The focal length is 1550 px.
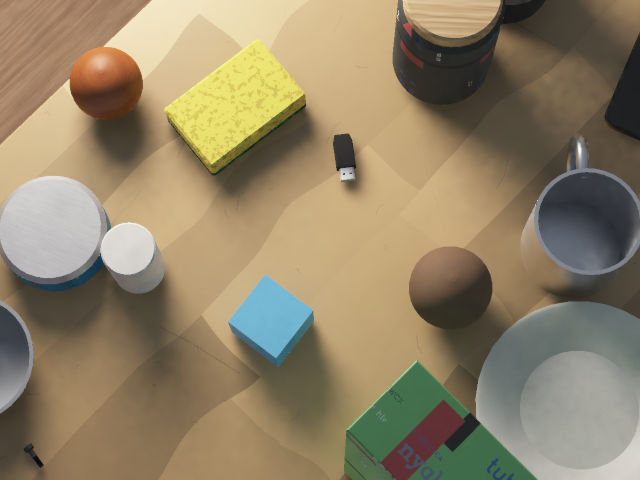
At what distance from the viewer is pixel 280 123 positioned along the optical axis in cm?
122.3

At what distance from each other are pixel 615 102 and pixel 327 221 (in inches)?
9.67

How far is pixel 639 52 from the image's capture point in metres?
1.231

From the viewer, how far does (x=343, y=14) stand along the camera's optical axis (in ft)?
4.101

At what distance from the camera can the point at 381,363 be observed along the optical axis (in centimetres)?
118.4

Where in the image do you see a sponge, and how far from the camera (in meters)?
[236,107], 1.204 meters

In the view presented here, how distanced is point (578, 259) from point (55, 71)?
37.58 inches

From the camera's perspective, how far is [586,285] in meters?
1.147

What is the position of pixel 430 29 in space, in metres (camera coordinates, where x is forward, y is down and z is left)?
(1.097, -0.149, -0.078)

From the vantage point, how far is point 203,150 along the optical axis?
119.7 cm

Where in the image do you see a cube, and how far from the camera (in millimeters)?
(271, 320), 1147 millimeters

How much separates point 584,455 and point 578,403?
0.129ft

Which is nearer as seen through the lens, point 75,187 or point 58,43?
point 75,187

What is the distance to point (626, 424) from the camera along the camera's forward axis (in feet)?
3.831

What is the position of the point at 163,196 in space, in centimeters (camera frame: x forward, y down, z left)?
(121.6, -3.4, 12.3)

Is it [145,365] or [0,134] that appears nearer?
[145,365]

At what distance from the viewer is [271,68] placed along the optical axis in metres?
1.211

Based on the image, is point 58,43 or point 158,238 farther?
point 58,43

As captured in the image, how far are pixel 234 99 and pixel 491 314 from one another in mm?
259
